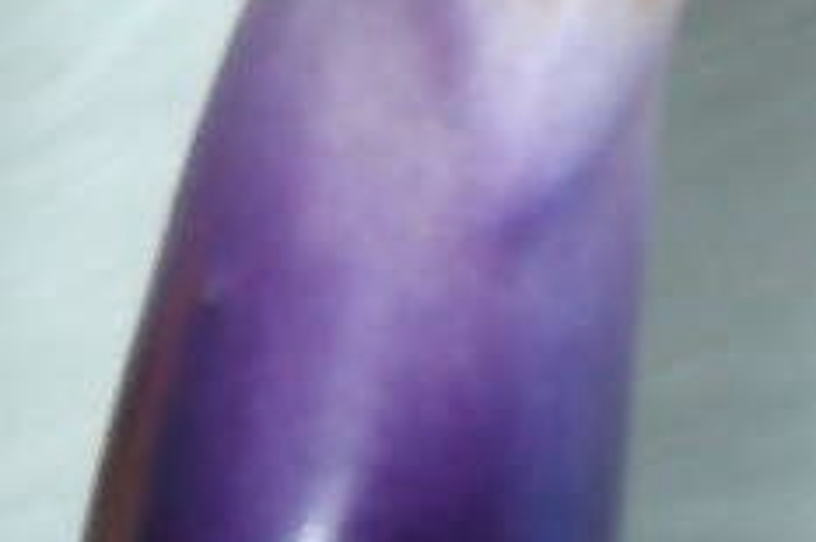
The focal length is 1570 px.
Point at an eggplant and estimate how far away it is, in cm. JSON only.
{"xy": [386, 484], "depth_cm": 8.5}
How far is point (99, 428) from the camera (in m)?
0.27
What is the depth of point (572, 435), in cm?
9.2
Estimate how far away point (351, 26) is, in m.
0.09
